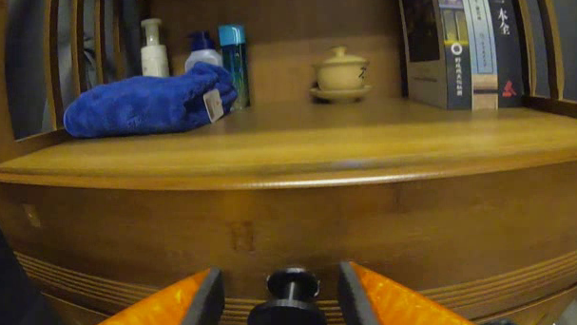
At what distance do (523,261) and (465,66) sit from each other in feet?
0.760

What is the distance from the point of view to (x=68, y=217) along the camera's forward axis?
0.170 meters

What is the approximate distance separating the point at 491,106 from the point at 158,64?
497 mm

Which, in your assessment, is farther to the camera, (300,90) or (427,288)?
(300,90)

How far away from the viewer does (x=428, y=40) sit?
1.055ft

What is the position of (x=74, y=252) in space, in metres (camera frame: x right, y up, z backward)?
(-0.154, -0.077, -0.179)

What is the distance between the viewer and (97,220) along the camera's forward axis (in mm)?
166

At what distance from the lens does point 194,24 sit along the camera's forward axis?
0.501 metres

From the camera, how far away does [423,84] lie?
14.55 inches

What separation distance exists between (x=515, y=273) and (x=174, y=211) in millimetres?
231

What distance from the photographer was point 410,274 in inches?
6.67

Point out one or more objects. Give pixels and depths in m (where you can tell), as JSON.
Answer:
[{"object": "tall teal bottle", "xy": [233, 63]}, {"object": "white pump bottle", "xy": [154, 48], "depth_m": 0.459}, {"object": "rolled blue towel", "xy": [146, 104], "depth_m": 0.280}, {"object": "saucer", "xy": [341, 97], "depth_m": 0.424}]

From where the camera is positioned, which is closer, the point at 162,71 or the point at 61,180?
the point at 61,180

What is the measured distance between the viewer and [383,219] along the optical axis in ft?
0.537

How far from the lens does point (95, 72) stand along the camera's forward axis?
370 mm

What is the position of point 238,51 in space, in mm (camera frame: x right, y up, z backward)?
(-77, 194, -444)

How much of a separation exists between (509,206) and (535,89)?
215mm

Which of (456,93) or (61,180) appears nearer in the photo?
(61,180)
